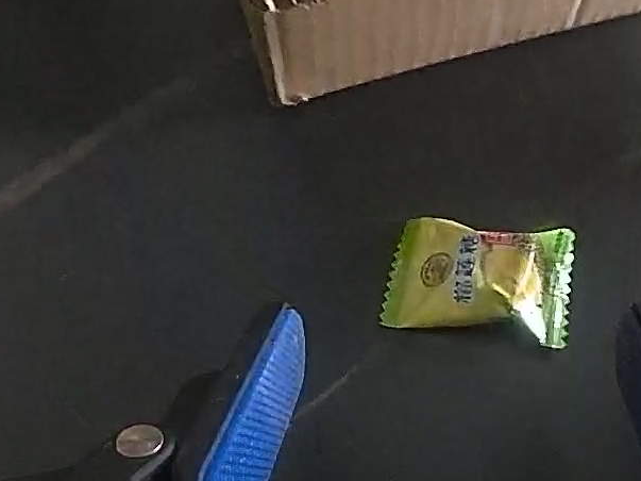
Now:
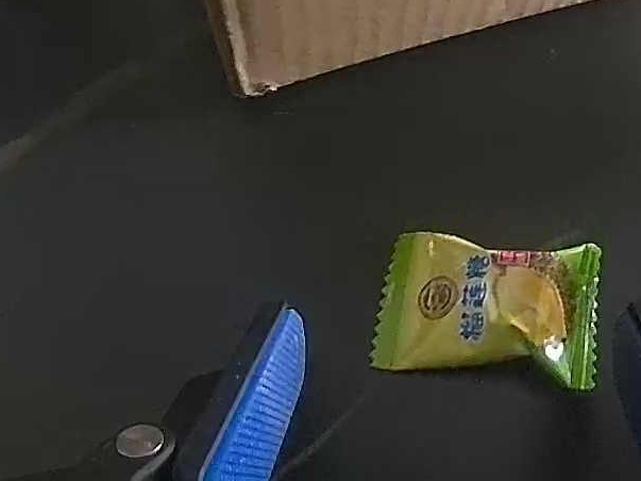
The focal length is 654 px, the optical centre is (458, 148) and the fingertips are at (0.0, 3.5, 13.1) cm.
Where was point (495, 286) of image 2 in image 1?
[483, 260]
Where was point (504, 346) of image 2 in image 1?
[488, 308]
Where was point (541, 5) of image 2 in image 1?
[534, 31]
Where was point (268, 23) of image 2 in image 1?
[302, 45]
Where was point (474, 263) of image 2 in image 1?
[466, 241]
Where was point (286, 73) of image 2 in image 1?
[317, 87]
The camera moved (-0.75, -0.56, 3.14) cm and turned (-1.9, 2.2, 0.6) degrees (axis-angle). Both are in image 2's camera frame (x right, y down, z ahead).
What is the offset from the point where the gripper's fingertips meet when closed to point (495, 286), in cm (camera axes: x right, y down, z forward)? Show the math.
Match in image 1: (483, 260)
Lens distortion: small
With the camera's turn undone = (483, 260) rotated by (1.9, -2.2, -0.6) degrees = (459, 238)
Shift in y = 238 - 286 = -48 px
Pixels from centre = 238 - 148 = 90 px
Depth = (focal length * move down - pixels from centre * move ahead) / shift = (654 * (-0.56) - 90 * 3.14) / (-48) = (-366.24 - 282.6) / (-48) = -648.84 / (-48) = 13.5 cm
Right of the camera = (x - centre x) * depth / focal length = (495 - 458) * 13.5 / 654 = 0.8 cm
Down from the camera = (y - centre y) * depth / focal length = (286 - 148) * 13.5 / 654 = 2.8 cm
From the fingertips = (right, down, depth) - fingertips = (0.8, 2.8, 13.5) - (0.0, 3.5, 13.1) = (0.8, -0.7, 0.4) cm
Between the fingers? maybe
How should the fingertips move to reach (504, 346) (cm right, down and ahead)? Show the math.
Match in image 1: (488, 308)
Lens distortion: small
With the camera's turn undone = (488, 308) rotated by (1.9, -2.2, -0.6) degrees = (464, 285)
Shift in y = 285 - 346 = -61 px
Pixels from centre = 285 - 148 = 137 px
Depth = (focal length * move down - pixels from centre * move ahead) / shift = (654 * (-0.56) - 137 * 3.14) / (-61) = (-366.24 - 430.18) / (-61) = -796.42 / (-61) = 13.1 cm
Right of the camera ≈ 0.9 cm
Down from the camera ≈ 4.1 cm
From the fingertips = (right, down, depth) - fingertips = (0.9, 4.1, 13.1) - (0.0, 3.5, 13.1) = (0.9, 0.6, 0.0) cm
Between the fingers? yes
